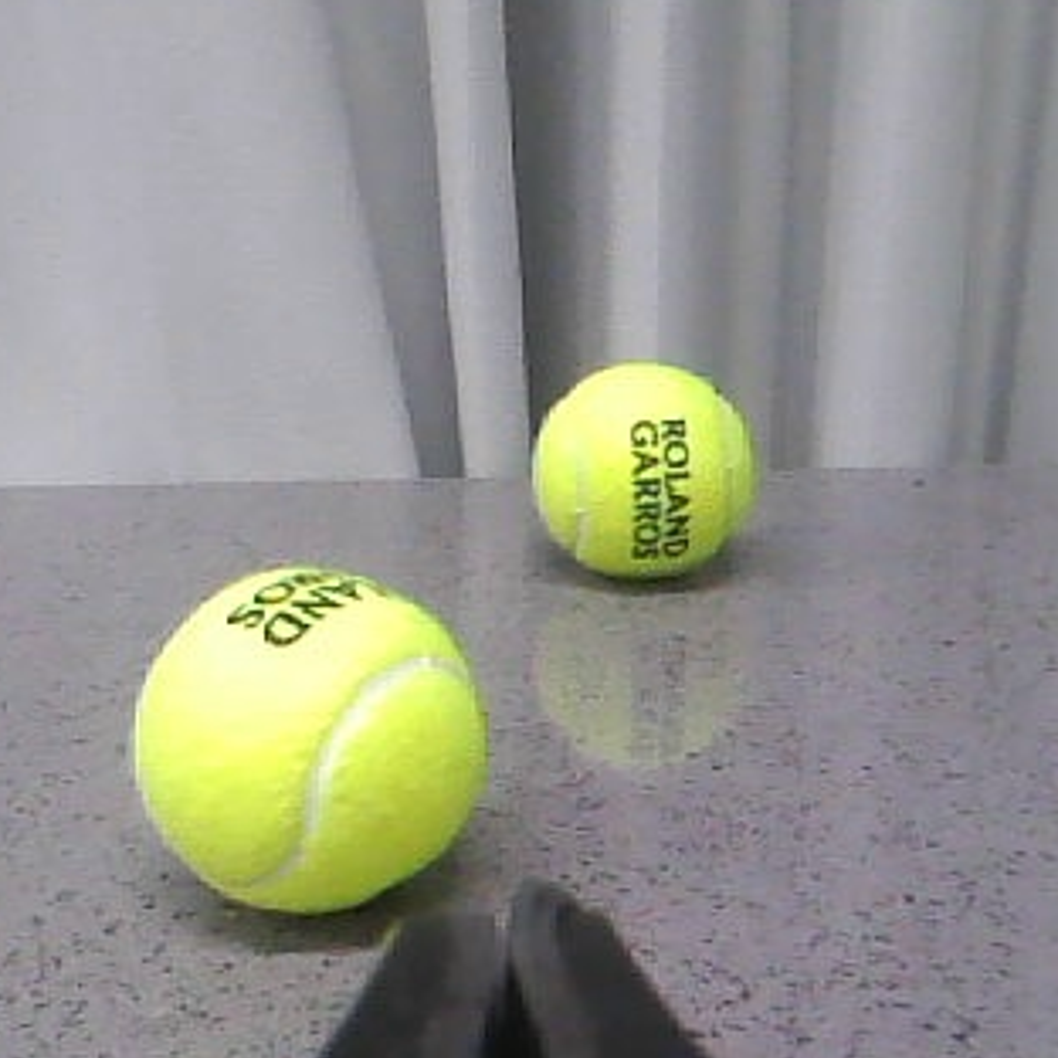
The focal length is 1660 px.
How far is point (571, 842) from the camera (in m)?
0.363
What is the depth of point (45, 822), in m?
0.380
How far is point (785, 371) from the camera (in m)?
0.662
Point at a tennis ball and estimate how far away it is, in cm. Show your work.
Pixel: (310, 727)
Opposite edges: (188, 861), (432, 616)
Apparent size = √((432 - 188)² + (861 - 616)²) = 346 px
Actual size ≈ 6.6 cm
Depth = focal length · actual size / apparent size = 1660 · 6.6 / 346 = 31.7 cm
